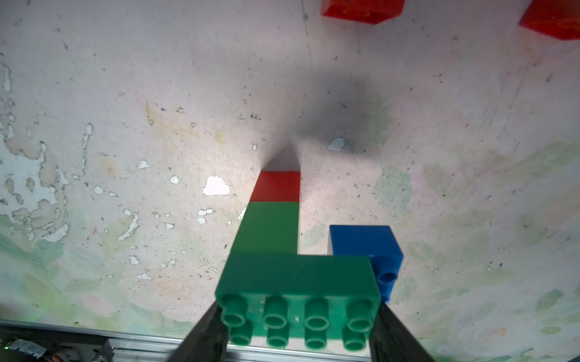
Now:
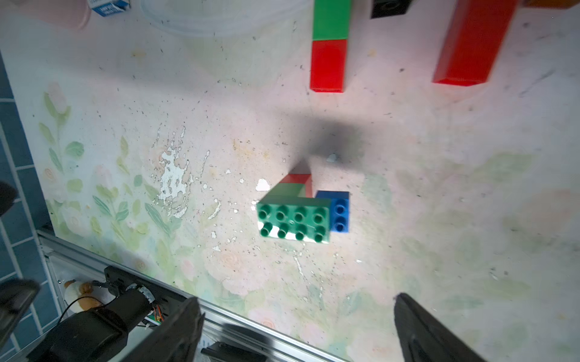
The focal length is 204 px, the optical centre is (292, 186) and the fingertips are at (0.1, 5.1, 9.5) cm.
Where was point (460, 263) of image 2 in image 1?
[463, 260]
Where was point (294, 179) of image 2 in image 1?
[275, 182]
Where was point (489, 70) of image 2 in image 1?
out of view
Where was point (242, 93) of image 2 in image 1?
[153, 4]
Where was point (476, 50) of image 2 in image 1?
out of view
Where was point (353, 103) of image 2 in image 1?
[388, 48]
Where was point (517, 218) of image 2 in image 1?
[534, 215]
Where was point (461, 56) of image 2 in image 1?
out of view
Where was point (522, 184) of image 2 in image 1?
[556, 180]
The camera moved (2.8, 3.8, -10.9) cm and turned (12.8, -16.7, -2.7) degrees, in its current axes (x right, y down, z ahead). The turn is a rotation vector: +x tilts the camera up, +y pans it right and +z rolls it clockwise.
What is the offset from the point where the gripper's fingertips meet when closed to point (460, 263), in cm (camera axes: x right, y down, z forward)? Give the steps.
In image 1: (463, 260)
Lens distortion: small
With the camera's turn undone = (463, 260) rotated by (-12.8, 16.7, 2.7) degrees = (642, 382)
Shift in x = 642 − 460 = 182 px
Pixels from centre = 642 − 292 = 350 px
Depth = (focal length × move right − pixels from centre × move ahead) / shift = (204 × 2.8 − 350 × (-10.9)) / 182 = (571.2 − (-3815)) / 182 = 4386.2 / 182 = 24.1 cm
Right of the camera ≈ 19.8 cm
Down from the camera ≈ 8.4 cm
Offset = (right, down, depth) − fingertips = (19.8, 8.4, 24.1) − (0.1, 5.1, 9.5) = (19.7, 3.3, 14.6) cm
If I closed now, would that point be between the fingertips? no
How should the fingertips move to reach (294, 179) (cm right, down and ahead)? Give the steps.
In image 1: (275, 182)
Lens distortion: small
With the camera's turn undone = (275, 182) rotated by (-12.8, 16.7, 2.7) degrees = (335, 229)
Shift in y = 229 − 179 = 50 px
Pixels from centre = 229 − 186 = 43 px
Depth = (focal length × move down − pixels from centre × move ahead) / shift = (204 × 3.8 − 43 × (-10.9)) / 50 = (775.2 − (-468.7)) / 50 = 1243.9 / 50 = 24.9 cm
Right of the camera = (x − centre x) × depth / focal length = (294 − 292) × 24.9 / 204 = 0.2 cm
Down from the camera = (y − centre y) × depth / focal length = (179 − 186) × 24.9 / 204 = -0.9 cm
Offset = (right, down, depth) − fingertips = (0.2, -0.9, 24.9) − (0.1, 5.1, 9.5) = (0.1, -6.0, 15.4) cm
If I closed now, would that point be between the fingertips? no
